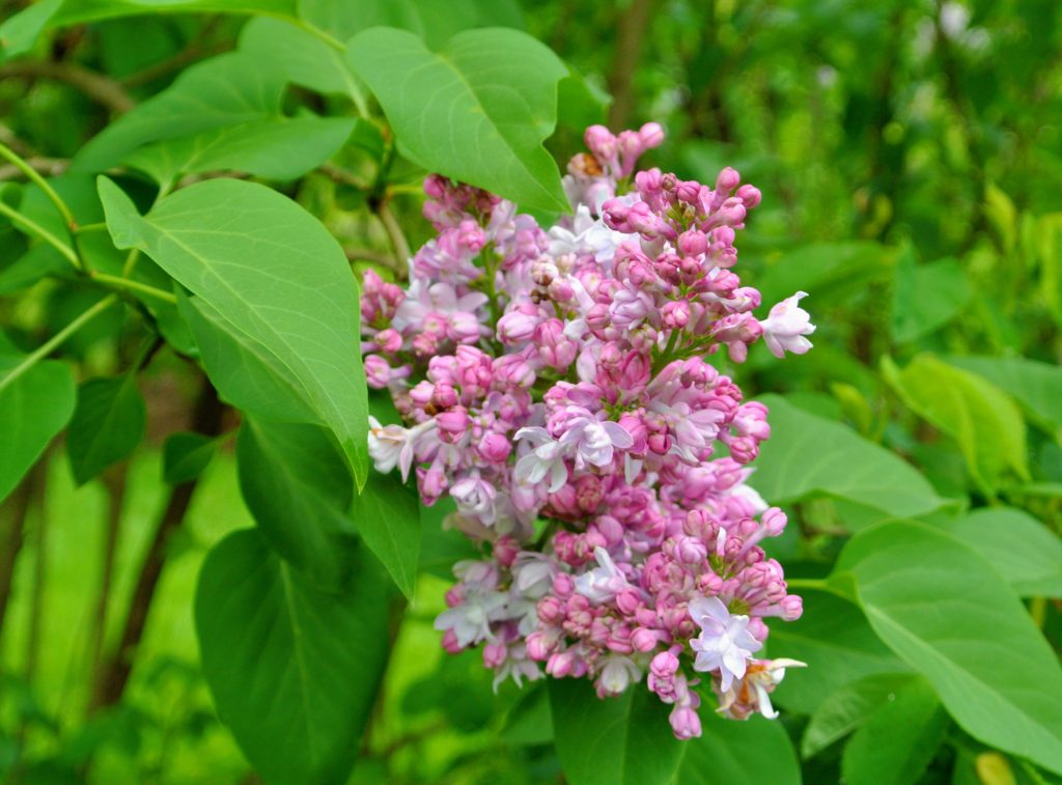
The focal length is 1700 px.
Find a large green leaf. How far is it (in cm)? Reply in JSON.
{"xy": [266, 290], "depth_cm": 42.9}
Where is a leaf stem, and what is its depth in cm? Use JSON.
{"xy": [134, 287], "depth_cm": 50.6}
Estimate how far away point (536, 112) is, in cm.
48.4
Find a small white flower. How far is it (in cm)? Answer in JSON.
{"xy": [721, 640], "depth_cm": 43.9}
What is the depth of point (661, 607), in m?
0.45
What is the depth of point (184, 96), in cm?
58.2
